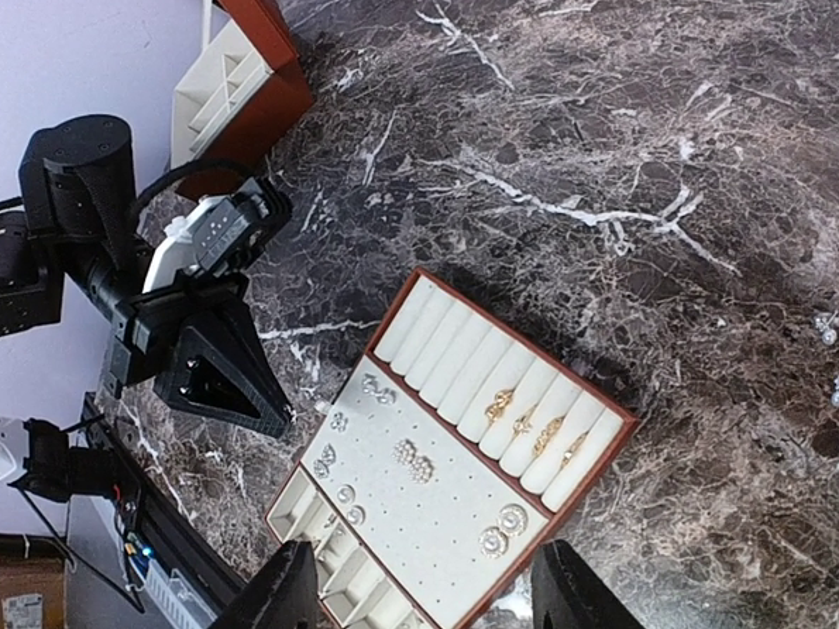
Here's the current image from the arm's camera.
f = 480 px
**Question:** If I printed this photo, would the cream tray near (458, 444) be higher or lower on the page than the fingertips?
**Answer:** Higher.

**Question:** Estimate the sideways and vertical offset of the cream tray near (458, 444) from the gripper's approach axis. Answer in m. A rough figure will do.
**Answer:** Right: 0.02 m, down: 0.08 m.

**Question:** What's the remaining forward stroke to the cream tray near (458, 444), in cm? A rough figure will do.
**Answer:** 13 cm.

